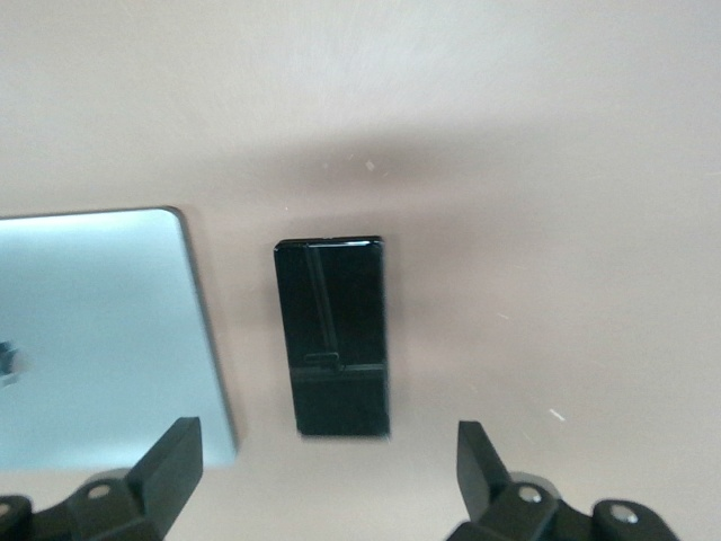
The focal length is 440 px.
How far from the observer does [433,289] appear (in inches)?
11.74

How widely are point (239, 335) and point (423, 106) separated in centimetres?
20.2

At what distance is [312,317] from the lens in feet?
0.992

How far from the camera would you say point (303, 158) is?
0.270 meters

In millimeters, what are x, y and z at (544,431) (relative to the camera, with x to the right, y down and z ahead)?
(141, 124, 337)

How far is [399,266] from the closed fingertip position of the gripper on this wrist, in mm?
149

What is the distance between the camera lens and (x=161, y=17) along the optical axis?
24.5 centimetres

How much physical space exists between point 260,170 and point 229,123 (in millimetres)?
33

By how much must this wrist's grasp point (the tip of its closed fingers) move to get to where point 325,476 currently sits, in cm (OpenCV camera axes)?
(-2.1, 11.2, 20.1)

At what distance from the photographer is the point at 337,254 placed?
0.285 m

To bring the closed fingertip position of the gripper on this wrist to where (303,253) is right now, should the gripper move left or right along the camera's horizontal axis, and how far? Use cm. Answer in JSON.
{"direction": "left", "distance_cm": 2.8}

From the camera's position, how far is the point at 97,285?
0.988 feet

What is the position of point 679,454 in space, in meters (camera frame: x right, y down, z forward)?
(0.248, 0.143, 0.339)

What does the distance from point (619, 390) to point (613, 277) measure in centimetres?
9.3

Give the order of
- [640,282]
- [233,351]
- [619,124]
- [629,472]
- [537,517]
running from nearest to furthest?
[537,517]
[619,124]
[640,282]
[233,351]
[629,472]

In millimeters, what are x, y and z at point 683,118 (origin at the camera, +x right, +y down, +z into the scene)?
(186, -89, 251)

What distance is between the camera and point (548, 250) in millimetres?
284

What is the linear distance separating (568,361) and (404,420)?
129 millimetres

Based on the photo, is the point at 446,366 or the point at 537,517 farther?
the point at 446,366

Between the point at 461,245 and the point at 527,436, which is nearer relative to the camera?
the point at 461,245

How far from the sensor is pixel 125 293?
0.303 metres

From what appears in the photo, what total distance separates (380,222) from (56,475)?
0.358 m

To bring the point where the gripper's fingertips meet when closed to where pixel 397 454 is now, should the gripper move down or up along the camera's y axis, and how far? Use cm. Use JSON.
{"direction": "down", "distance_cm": 8.8}

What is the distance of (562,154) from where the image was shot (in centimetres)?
26.2

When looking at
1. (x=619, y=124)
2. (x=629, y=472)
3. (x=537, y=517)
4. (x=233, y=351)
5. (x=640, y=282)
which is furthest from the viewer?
(x=629, y=472)

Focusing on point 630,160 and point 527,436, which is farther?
point 527,436

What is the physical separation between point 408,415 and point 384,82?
0.238 m
